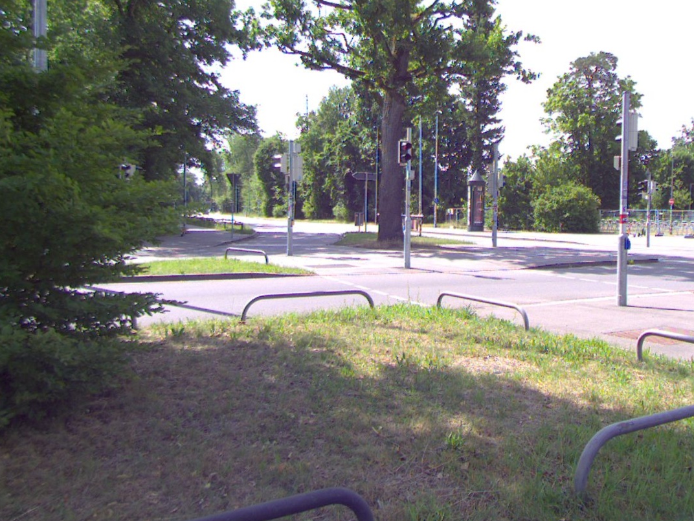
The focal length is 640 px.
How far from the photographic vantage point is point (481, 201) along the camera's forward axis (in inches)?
2521

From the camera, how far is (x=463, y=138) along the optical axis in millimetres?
73293

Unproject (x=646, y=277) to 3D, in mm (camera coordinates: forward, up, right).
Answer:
(14120, -369, 6858)

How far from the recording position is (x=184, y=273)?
1292cm

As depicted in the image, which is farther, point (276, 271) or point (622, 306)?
point (276, 271)

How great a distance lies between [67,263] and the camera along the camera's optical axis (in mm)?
4139

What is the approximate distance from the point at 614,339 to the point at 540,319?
1918mm

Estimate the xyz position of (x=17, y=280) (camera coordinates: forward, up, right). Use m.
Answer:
(3.92, -0.10, -1.92)

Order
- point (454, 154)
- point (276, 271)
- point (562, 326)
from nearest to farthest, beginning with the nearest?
point (562, 326) → point (276, 271) → point (454, 154)

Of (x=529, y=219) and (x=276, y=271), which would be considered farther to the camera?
(x=529, y=219)

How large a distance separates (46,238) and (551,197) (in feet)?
178

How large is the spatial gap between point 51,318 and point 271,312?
13.4 ft

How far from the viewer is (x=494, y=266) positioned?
1637 centimetres

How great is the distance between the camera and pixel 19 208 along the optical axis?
3.82 m

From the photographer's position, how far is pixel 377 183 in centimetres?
2440

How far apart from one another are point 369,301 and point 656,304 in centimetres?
460

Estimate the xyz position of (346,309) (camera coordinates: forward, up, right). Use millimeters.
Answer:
(8419, -606, 14)

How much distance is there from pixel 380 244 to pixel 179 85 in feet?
45.6

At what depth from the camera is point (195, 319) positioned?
7992 millimetres

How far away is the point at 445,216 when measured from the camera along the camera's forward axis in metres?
71.7

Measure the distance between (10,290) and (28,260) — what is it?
0.72 ft

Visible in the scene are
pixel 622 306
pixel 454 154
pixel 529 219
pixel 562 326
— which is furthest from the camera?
pixel 454 154

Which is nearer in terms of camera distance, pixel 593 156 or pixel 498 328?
pixel 498 328
